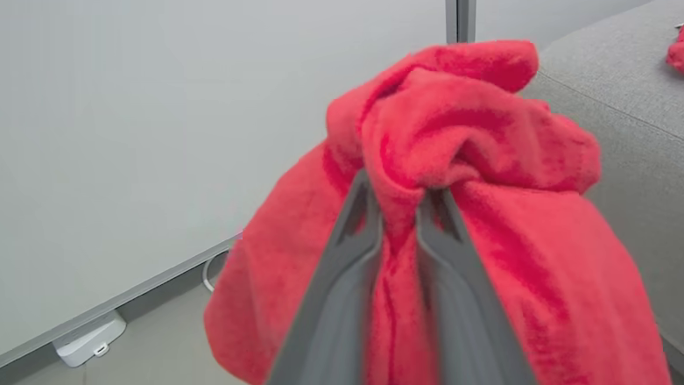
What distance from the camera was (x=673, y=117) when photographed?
14.41 inches

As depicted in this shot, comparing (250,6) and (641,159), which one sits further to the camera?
(250,6)

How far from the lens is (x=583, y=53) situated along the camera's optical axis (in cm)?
47.6

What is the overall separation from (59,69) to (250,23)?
0.222 metres

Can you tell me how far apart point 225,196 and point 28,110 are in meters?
0.271

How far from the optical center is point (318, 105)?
690 mm

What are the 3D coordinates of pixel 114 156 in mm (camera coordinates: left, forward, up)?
(290, 597, 49)

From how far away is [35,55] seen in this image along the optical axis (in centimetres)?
49.7

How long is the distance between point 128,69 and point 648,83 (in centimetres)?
60.0

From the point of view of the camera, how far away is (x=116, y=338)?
749 millimetres

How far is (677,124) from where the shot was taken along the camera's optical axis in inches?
14.21

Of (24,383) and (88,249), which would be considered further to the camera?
(24,383)

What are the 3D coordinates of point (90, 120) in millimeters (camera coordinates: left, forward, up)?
(302, 559, 89)

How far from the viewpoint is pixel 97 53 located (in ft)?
1.709

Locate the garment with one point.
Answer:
(533, 267)

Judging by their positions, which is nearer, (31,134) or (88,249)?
(31,134)

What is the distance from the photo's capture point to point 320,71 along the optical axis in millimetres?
659

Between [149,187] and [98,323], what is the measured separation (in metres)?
0.254
